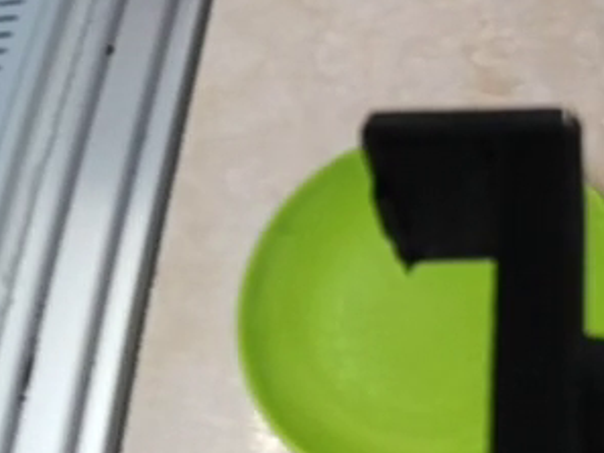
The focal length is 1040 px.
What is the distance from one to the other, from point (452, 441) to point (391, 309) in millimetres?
58

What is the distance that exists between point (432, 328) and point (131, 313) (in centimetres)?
12.8

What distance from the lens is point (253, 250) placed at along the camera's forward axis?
1.342 feet

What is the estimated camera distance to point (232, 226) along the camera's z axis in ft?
1.446

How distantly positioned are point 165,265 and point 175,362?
0.045 meters

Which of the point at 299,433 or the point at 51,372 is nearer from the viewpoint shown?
the point at 299,433

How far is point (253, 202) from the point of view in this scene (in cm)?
44.4

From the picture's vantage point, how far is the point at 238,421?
39.8 cm

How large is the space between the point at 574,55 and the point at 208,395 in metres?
0.210

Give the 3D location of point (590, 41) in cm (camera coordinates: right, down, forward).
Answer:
(12.5, -8.1, 43.5)

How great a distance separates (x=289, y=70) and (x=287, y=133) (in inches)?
1.37

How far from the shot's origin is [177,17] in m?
0.506

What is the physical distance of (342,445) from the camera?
371 mm

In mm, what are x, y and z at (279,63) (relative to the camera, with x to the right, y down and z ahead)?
(-11, -75, 475)

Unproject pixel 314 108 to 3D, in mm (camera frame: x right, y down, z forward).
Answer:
(5, -52, 458)

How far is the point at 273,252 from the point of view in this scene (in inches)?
16.16

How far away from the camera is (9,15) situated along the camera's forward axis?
53.7 cm

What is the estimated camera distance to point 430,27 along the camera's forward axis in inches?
18.20

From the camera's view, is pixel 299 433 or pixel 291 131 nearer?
pixel 299 433

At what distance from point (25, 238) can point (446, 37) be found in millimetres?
210
